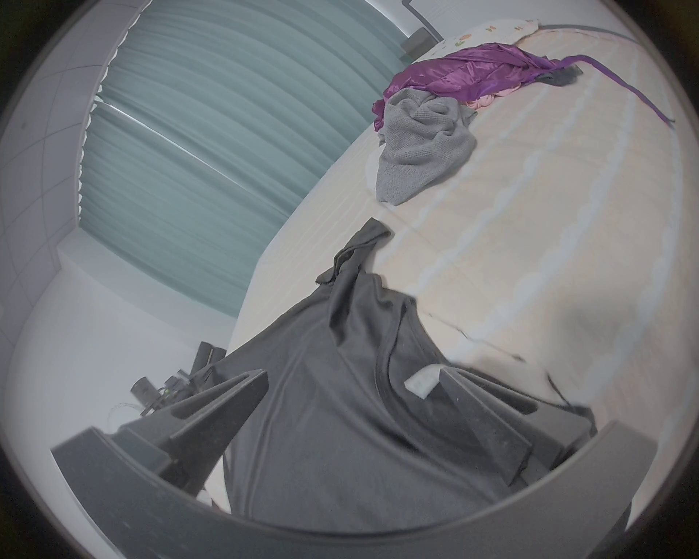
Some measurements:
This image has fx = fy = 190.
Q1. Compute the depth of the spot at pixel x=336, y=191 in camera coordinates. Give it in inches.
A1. 24 inches

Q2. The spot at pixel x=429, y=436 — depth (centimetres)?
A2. 11 centimetres

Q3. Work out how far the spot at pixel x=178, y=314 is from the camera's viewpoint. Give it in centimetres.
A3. 177 centimetres

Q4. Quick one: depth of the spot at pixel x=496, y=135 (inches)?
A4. 7 inches

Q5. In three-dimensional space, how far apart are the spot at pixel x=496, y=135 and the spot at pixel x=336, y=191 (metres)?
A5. 0.50 metres

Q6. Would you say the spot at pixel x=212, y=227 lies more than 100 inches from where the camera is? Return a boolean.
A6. false

